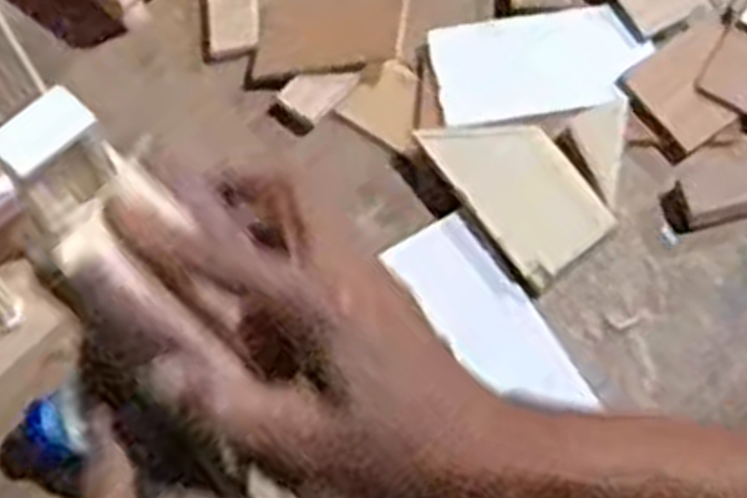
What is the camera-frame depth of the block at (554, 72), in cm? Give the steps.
Opposite edges: (434, 79), (654, 49)
True span across the line of sight ≈ 12.8 cm
Span in the image = √((654 - 434)² + (79 - 49)²) = 222 px
Focal length ≈ 1290 px
Distance from the camera = focal length · true span / span in the image = 1290 · 12.8 / 222 = 74.4 cm
